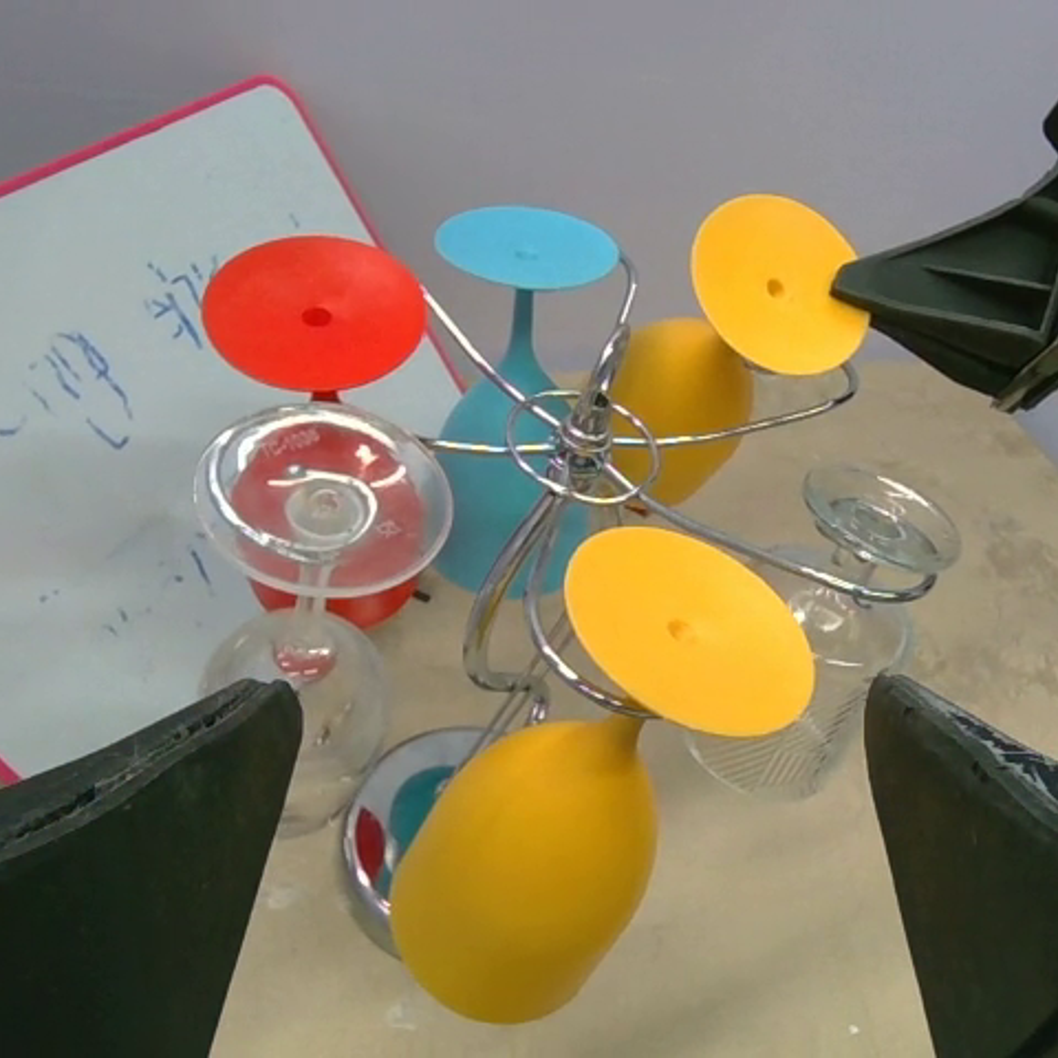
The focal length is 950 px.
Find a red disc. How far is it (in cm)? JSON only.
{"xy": [311, 298], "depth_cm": 32.9}
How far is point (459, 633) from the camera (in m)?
0.664
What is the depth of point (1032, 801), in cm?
9.2
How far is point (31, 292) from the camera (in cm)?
47.1
